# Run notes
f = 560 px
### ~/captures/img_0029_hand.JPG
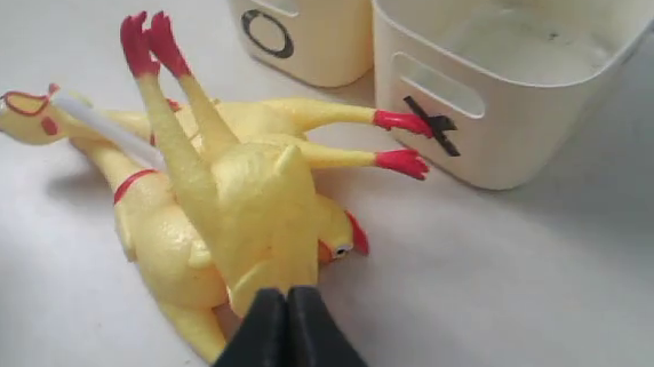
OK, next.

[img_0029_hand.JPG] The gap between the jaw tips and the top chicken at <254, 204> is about 22 cm.
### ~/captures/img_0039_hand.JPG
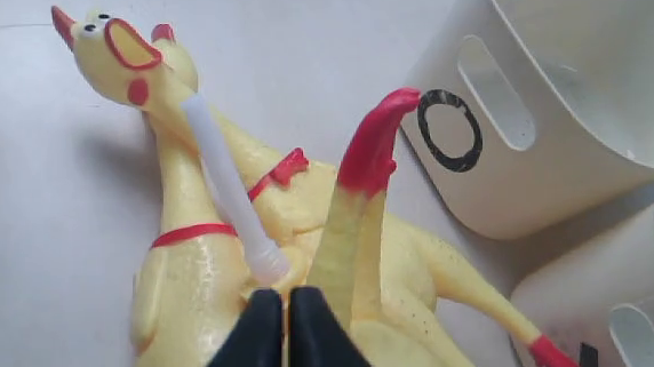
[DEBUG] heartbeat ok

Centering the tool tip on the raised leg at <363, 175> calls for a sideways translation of 3 cm to the right.
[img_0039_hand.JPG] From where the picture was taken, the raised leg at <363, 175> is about 19 cm away.
